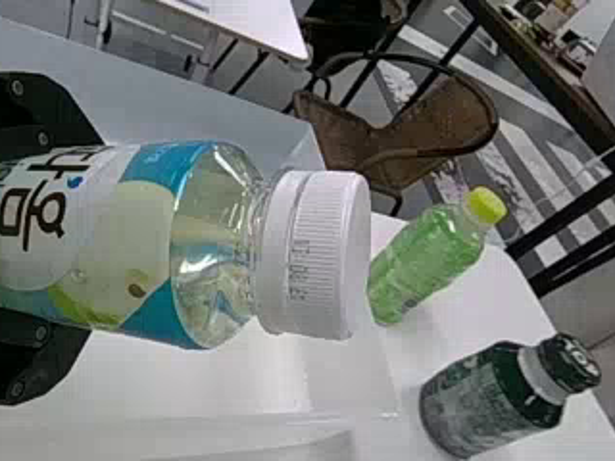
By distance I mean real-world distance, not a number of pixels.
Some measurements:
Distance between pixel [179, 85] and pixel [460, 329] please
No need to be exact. Approximately 0.38 metres.
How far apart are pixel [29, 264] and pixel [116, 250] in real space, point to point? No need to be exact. Approximately 0.03 metres.
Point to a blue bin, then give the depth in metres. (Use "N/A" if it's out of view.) N/A
